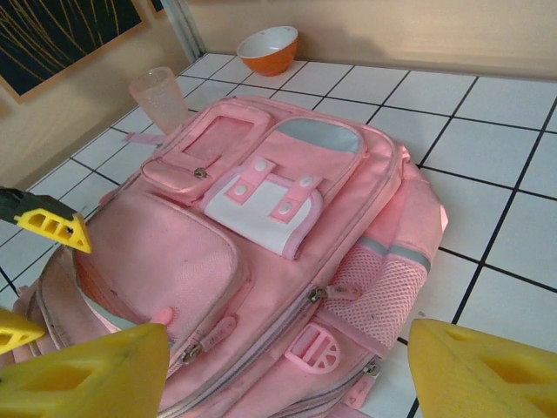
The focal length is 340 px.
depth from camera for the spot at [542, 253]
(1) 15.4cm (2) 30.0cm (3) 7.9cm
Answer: 2
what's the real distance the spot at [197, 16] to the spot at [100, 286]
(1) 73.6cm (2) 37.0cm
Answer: 1
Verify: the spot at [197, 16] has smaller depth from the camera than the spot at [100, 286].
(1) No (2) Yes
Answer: 1
